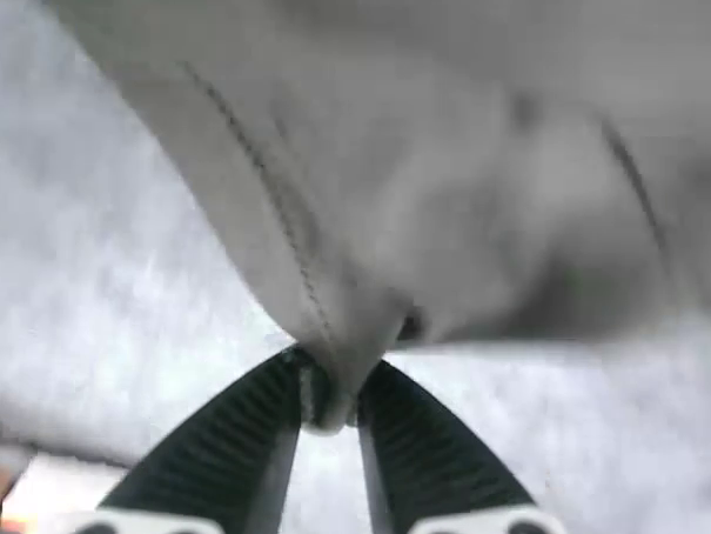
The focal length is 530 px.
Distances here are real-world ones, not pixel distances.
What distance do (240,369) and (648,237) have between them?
120mm

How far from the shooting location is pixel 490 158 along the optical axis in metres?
0.099

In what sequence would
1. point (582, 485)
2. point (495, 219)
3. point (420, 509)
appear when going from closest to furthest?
point (420, 509)
point (495, 219)
point (582, 485)

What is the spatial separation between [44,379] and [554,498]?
0.187 m

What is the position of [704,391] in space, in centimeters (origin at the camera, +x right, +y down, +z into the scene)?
(8.9, 3.2, 13.3)

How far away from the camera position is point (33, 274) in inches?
6.17

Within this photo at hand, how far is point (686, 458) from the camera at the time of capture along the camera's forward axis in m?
0.151

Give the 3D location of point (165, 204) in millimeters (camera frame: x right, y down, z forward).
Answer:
(-45, -15, 127)

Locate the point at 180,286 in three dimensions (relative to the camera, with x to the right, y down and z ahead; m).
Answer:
(-0.048, 0.005, 0.147)

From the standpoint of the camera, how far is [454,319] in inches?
4.93

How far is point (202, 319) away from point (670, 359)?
0.408ft

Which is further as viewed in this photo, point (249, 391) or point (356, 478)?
point (356, 478)

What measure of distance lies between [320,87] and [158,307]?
0.294ft

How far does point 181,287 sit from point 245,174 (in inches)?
1.99

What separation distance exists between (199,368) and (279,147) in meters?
0.095

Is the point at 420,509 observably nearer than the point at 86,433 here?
Yes

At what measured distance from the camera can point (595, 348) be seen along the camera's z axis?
0.126 m

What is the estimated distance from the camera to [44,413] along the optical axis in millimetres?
217

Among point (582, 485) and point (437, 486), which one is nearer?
point (437, 486)

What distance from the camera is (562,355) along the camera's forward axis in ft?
0.433

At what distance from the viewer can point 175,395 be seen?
18.7 centimetres

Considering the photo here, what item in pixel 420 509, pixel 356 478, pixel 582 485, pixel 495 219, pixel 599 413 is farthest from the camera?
pixel 356 478

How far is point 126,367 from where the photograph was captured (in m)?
0.181
